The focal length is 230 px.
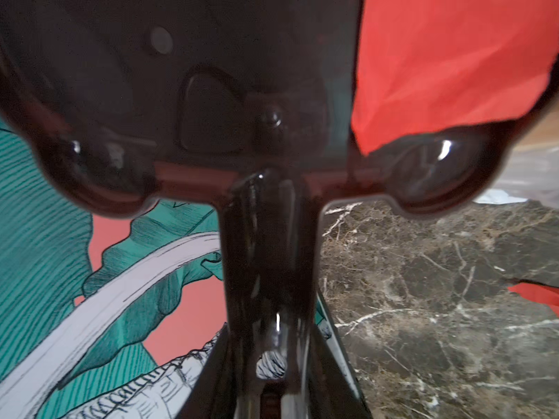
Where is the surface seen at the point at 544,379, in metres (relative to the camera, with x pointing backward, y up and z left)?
(-0.294, -0.186, -0.310)

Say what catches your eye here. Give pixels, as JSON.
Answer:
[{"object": "red paper scrap", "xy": [451, 61]}]

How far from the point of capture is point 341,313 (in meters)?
0.482

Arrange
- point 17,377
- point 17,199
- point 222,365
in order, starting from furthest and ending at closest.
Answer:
1. point 17,199
2. point 17,377
3. point 222,365

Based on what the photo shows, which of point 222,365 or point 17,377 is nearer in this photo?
point 222,365

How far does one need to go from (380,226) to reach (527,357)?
21.6cm

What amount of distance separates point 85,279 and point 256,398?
369mm

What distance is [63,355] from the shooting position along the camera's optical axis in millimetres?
280

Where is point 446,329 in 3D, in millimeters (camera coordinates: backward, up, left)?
(-355, -161, -241)

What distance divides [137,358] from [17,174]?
0.953ft

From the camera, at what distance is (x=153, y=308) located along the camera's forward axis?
0.356m

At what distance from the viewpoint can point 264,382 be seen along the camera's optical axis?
6.7 cm

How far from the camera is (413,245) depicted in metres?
0.364

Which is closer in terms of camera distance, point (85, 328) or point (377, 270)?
point (85, 328)

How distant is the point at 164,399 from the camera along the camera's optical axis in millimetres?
327

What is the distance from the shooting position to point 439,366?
37.2 centimetres

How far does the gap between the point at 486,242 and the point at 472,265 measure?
34 millimetres

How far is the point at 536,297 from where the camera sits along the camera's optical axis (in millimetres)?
279
